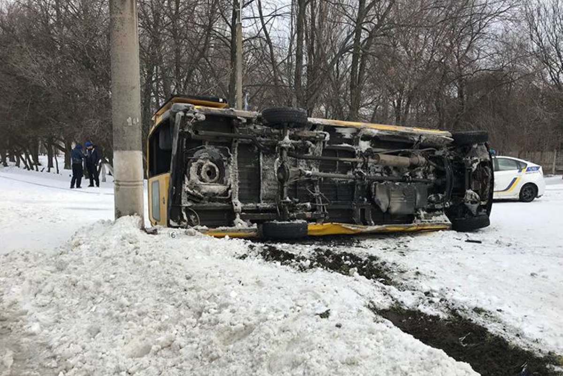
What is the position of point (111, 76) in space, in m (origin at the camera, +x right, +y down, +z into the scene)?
(-2.24, -1.47, 5.37)

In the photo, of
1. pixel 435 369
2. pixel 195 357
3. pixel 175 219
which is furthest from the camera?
pixel 175 219

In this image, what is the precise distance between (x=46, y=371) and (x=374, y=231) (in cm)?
439

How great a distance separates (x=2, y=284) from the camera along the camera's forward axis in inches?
148

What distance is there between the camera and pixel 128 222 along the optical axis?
4.85 metres

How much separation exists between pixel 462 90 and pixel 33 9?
2076 cm

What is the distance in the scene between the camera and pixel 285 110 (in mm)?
5000

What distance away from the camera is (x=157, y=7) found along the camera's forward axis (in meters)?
15.4

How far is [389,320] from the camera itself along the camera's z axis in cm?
295

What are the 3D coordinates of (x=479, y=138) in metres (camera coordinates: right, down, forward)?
(3.21, -0.80, 6.61)

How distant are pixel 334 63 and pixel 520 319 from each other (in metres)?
15.0

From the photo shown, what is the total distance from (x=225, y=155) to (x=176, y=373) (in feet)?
10.4

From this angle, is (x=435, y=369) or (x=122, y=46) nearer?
(x=435, y=369)

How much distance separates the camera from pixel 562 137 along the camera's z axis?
3042 centimetres

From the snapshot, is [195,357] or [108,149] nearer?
[195,357]

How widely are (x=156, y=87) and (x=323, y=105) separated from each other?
821 centimetres

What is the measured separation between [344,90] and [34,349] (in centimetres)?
1924

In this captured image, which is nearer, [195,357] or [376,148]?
[195,357]

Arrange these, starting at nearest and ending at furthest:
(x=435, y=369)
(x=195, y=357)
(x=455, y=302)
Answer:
(x=435, y=369), (x=195, y=357), (x=455, y=302)

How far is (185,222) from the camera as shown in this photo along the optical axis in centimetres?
486

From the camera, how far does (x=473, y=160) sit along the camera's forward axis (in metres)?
6.65

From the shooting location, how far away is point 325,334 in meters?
2.49

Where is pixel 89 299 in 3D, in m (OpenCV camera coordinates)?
(-1.56, 0.91, 3.31)
